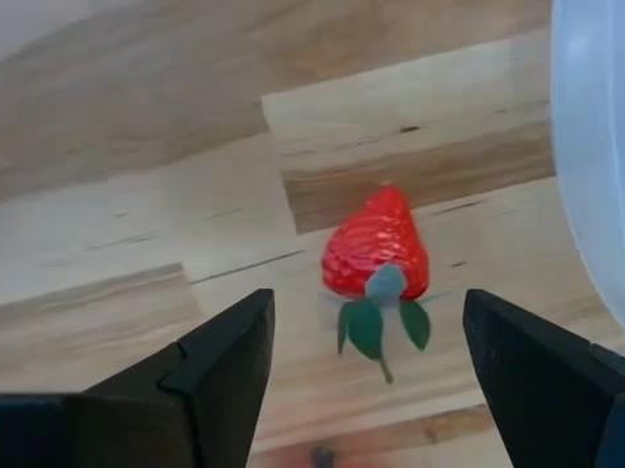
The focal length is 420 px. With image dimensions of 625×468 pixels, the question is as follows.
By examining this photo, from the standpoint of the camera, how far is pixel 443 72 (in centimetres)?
11.9

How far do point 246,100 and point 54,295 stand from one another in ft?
0.312

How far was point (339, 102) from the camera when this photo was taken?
0.124 metres

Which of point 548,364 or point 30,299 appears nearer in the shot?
point 548,364

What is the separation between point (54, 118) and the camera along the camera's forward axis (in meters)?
0.129

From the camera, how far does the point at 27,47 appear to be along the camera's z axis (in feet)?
0.402

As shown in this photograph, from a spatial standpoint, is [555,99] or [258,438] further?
[258,438]

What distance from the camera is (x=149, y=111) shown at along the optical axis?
12.7cm

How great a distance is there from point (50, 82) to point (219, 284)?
0.254 feet

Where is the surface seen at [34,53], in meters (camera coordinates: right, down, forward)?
(-0.078, -0.051, 0.123)

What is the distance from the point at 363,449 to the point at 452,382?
4.7 cm

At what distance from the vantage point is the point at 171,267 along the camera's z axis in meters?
0.145

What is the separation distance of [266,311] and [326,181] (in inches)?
2.10

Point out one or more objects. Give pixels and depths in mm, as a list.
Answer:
- small red strawberry (375, 247): 124 mm

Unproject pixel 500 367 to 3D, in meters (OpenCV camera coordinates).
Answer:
(0.040, 0.028, 0.085)

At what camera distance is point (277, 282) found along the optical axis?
146 mm

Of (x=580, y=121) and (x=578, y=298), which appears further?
(x=578, y=298)

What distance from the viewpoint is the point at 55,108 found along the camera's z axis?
12.8 cm
